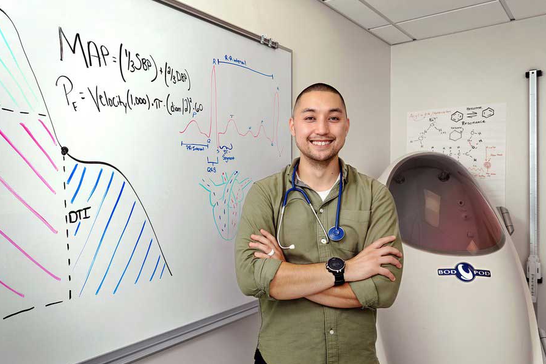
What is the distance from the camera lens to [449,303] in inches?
76.2

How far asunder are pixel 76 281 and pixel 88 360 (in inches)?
9.1

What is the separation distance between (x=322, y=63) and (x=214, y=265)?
1280mm

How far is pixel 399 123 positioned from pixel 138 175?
2.22 metres

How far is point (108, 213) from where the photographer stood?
47.7 inches

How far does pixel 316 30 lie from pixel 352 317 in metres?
1.54

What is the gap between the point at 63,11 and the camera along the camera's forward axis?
1092 mm

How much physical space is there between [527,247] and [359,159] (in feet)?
3.72

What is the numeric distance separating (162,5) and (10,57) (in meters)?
0.55

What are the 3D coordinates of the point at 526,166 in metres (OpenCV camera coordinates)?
(1.54, -0.10, 2.60)

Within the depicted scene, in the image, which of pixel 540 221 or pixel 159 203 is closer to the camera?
pixel 159 203

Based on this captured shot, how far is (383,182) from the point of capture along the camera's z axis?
2308mm

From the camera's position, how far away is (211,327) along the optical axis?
154 cm

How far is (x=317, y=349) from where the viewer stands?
1267mm

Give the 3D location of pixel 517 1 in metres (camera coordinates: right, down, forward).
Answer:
(1.32, -0.98, 2.29)

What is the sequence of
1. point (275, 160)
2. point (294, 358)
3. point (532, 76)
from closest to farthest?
point (294, 358)
point (275, 160)
point (532, 76)

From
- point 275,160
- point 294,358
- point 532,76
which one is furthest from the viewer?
point 532,76

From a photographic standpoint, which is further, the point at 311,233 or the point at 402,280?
the point at 402,280

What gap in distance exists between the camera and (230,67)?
1.63 meters

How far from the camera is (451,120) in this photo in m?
2.83

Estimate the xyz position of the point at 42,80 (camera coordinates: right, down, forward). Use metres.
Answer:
(-0.60, -0.26, 1.05)

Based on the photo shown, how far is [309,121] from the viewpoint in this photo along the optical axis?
1359mm
